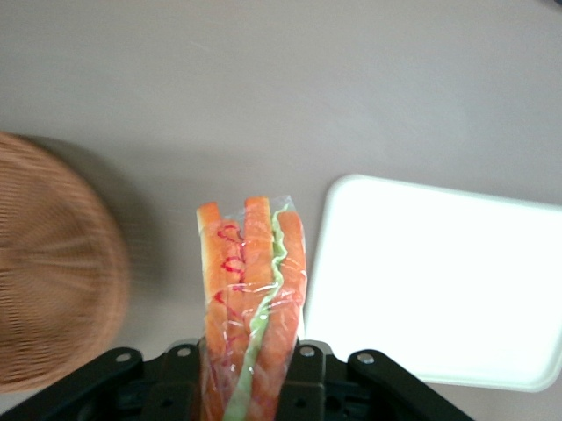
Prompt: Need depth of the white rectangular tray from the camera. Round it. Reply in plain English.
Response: The white rectangular tray has a depth from the camera of 45 centimetres.

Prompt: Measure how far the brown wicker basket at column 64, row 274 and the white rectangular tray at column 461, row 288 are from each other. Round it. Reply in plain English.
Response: The distance separating the brown wicker basket at column 64, row 274 and the white rectangular tray at column 461, row 288 is roughly 50 centimetres.

